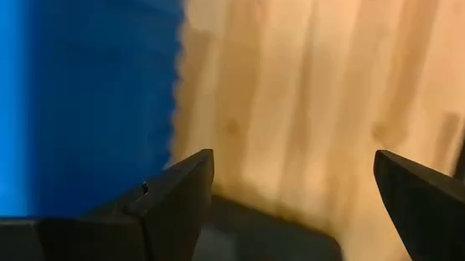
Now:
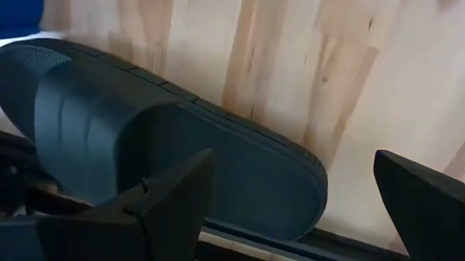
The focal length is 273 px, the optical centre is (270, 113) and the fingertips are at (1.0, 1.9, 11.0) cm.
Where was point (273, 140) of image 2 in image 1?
[307, 228]
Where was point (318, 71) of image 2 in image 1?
[330, 191]
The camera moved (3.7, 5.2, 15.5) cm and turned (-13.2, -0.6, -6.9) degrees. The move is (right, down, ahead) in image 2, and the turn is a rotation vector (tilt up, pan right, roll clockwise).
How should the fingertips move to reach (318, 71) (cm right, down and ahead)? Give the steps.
Same point in image 1: (330, 191)
Lens distortion: small
Without the rotation = (330, 191) rotated by (13.2, 0.6, 6.9) degrees = (325, 133)
Disparity in y = 133 - 71 = 62 px
Pixels from centre = 133 - 113 = 20 px
Depth = (focal length * move down - pixels from centre * move ahead) / disparity = (273 * 5.2 - 20 * 15.5) / 62 = (1419.6 - 310) / 62 = 1109.6 / 62 = 17.9 cm
Right of the camera = (x - centre x) * depth / focal length = (318 - 270) * 17.9 / 273 = 3.1 cm
Down from the camera = (y - centre y) * depth / focal length = (71 - 113) * 17.9 / 273 = -2.8 cm
Offset = (right, down, depth) - fingertips = (3.1, -2.8, 17.9) - (1.0, 1.9, 11.0) = (2.1, -4.7, 6.9) cm
Between the fingers? no
